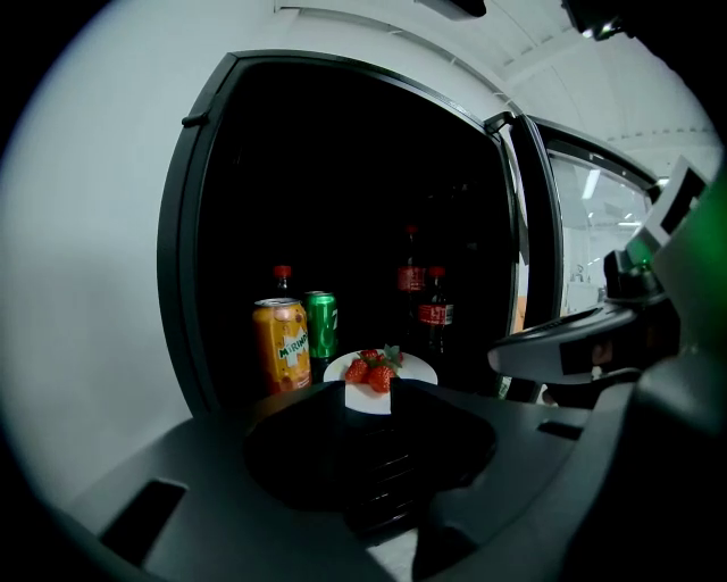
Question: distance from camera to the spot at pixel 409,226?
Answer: 301 millimetres

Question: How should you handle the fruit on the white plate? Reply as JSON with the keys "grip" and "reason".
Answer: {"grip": "gentle", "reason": "soft fruit bruises easily"}

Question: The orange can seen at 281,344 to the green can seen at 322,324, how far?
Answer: 100 millimetres

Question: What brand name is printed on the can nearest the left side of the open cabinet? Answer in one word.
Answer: Mirinda

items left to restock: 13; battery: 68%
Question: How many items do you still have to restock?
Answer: I still have 13 items to restock.

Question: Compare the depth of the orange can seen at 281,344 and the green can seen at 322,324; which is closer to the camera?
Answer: the orange can

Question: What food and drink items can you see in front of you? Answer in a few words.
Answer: Strawberries on a plate, two cans, dark soda bottles

